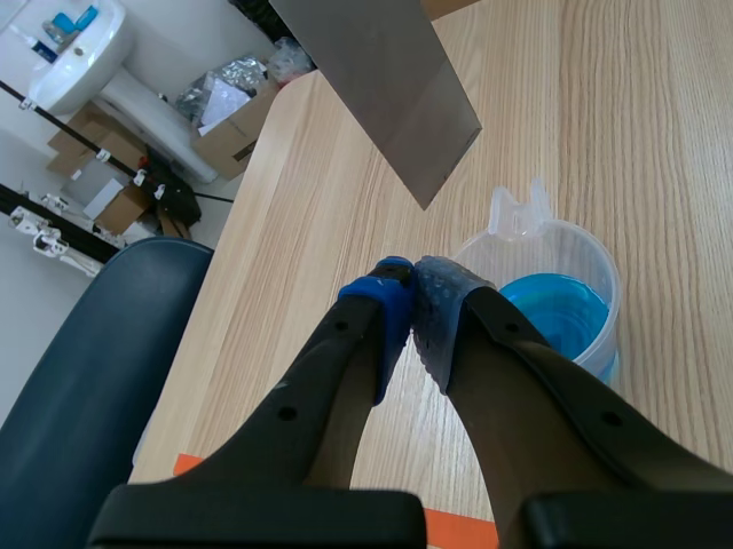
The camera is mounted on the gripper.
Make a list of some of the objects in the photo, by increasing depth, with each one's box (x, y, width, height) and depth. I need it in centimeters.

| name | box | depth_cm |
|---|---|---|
| clear plastic cup | [455, 181, 166, 200] | 26.7 |
| dark blue chair | [0, 238, 213, 311] | 49.7 |
| white pedestal sink | [29, 0, 189, 182] | 178.9 |
| cardboard box | [95, 185, 57, 49] | 199.0 |
| cardboard box | [157, 205, 34, 34] | 207.2 |
| cardboard box | [47, 103, 98, 77] | 212.1 |
| clear plastic bag | [267, 38, 48, 48] | 213.8 |
| clear plastic bag | [174, 56, 94, 71] | 220.8 |
| cardboard box | [191, 81, 87, 99] | 221.7 |

